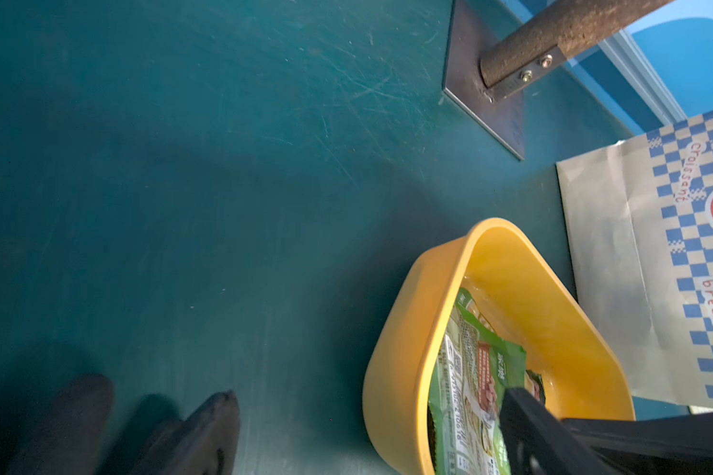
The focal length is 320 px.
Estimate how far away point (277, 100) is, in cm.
20.0
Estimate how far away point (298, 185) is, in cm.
19.7
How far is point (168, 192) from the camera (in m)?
0.156
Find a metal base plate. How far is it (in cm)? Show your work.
Location: (501, 117)
Edge pixels: (451, 22), (511, 151)
Size in pixels = √((511 - 451)² + (151 - 22)²) = 142 px
Real size ≈ 14.3 cm
Distance from the camera = focal length · real size / size in pixels = 320 · 14.3 / 142 = 32.2 cm
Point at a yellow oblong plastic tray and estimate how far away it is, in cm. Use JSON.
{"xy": [491, 262], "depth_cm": 25.2}
